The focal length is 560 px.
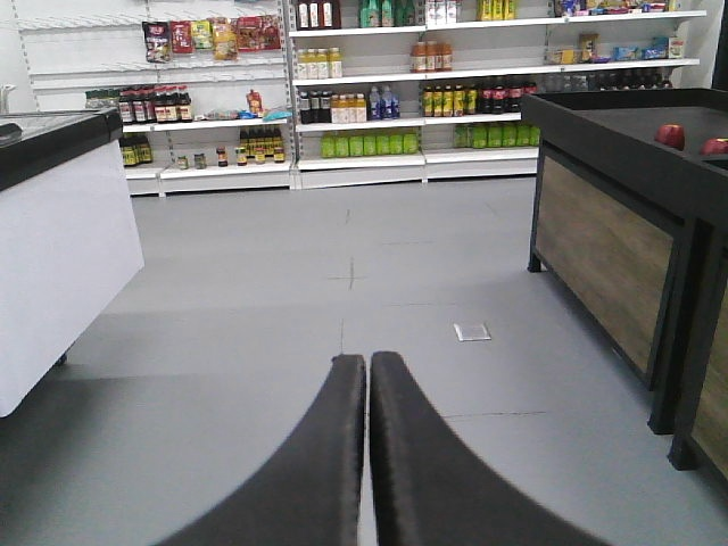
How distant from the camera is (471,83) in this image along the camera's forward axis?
4.058 m

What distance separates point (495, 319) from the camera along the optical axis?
213.4cm

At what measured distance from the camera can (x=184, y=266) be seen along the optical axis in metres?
2.761

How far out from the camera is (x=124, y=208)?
1.777 metres

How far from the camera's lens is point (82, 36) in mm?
3967

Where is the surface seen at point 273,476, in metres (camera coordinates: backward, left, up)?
(-0.073, 0.011, -0.029)

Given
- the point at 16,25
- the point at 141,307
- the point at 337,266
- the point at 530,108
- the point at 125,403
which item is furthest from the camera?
the point at 16,25

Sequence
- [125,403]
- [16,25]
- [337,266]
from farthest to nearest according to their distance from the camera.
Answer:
[16,25], [337,266], [125,403]

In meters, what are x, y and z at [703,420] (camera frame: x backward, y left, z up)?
(-1.253, -0.757, -0.366)

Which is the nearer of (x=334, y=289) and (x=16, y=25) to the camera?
(x=334, y=289)

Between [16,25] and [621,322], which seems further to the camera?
[16,25]

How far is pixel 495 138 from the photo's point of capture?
4.128 meters

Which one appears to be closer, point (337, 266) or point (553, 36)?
point (337, 266)

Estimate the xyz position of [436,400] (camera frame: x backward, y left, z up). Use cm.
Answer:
(-168.6, -22.3, -43.8)

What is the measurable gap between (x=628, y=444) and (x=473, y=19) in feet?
10.721

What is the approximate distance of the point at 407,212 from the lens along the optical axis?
11.171 ft

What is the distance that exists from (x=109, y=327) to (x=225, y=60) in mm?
2470

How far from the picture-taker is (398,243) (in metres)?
2.915

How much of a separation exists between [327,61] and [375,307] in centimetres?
217.1

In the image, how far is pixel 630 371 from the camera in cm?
178.5

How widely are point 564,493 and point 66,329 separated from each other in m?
1.277

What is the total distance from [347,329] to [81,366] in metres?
0.934

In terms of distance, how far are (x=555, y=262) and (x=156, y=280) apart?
69.59 inches
